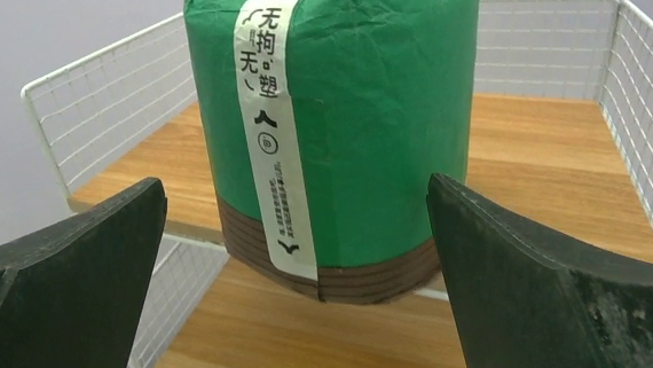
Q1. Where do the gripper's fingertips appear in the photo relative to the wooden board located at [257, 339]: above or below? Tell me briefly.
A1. In the photo, the gripper's fingertips are above the wooden board located at [257, 339].

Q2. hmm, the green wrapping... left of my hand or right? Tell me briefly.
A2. Relative to my fingers, the green wrapping is on my right.

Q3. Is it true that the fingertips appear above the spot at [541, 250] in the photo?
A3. Yes.

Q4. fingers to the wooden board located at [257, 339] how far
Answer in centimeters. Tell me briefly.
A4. Right now, the wooden board located at [257, 339] is 25cm from the gripper tips.

